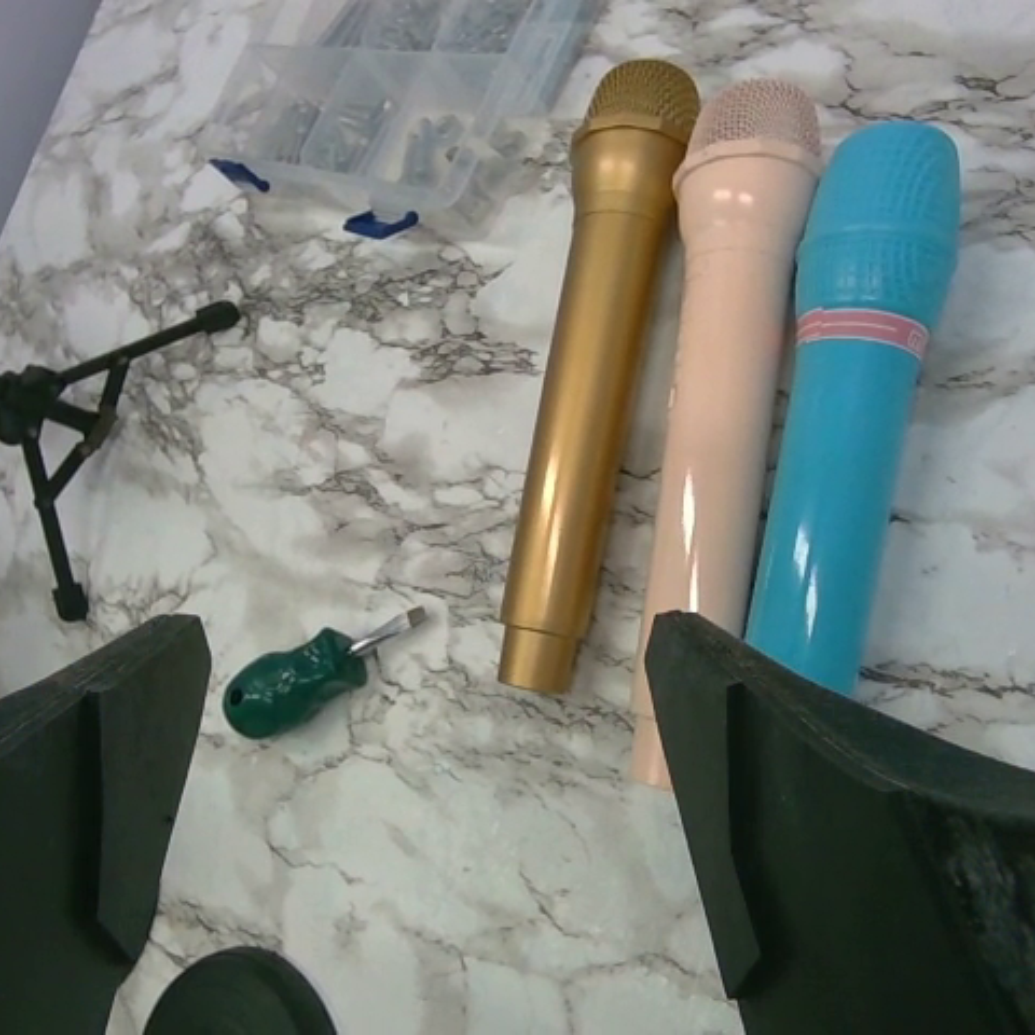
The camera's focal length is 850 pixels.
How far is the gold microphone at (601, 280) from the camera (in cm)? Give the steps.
Real size ≈ 22.9 cm
Edges: (517, 684), (648, 62)
Size in the image = √((648 − 517)² + (684 − 62)²) = 636 px
Depth = focal length × real size / size in the image = 850 × 22.9 / 636 = 30.6 cm
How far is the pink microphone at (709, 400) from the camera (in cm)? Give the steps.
Real size ≈ 22.9 cm
Edges: (646, 781), (763, 79)
Size in the image = √((763 − 646)² + (781 − 79)²) = 712 px
Depth = focal length × real size / size in the image = 850 × 22.9 / 712 = 27.3 cm
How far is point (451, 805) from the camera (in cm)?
32.0
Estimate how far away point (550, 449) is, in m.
0.300
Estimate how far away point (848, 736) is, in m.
0.087
